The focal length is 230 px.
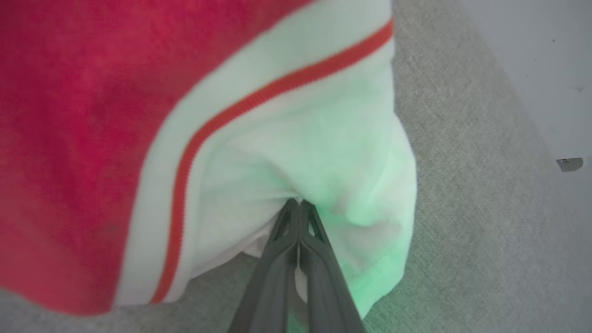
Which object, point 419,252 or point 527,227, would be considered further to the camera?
point 527,227

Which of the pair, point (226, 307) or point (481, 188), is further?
point (481, 188)

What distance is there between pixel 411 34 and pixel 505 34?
0.086 meters

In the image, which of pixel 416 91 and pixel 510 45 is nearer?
pixel 416 91

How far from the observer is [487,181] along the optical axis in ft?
0.390

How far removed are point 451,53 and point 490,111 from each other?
4.0cm

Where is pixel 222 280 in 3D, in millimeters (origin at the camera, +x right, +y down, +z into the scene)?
(-27, 36, 84)

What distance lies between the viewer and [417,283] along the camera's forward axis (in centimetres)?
10.3

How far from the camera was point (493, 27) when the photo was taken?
0.136m

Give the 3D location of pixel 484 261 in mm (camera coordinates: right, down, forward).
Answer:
(97, 40, 115)

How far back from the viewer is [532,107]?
139 mm

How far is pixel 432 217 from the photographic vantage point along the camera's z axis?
107 mm

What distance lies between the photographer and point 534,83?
143mm

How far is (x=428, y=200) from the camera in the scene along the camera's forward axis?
10.7cm

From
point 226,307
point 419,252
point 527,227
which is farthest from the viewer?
point 527,227

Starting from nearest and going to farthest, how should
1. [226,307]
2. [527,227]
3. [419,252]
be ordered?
[226,307]
[419,252]
[527,227]

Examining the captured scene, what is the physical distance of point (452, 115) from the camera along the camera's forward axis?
0.115m

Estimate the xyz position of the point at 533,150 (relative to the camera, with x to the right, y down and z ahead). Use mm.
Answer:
(146, -20, 135)

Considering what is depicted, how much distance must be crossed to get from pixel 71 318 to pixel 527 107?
0.250 meters

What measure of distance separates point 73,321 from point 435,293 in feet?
0.475

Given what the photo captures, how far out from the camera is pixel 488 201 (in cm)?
11.8

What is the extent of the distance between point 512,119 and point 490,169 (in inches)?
1.56
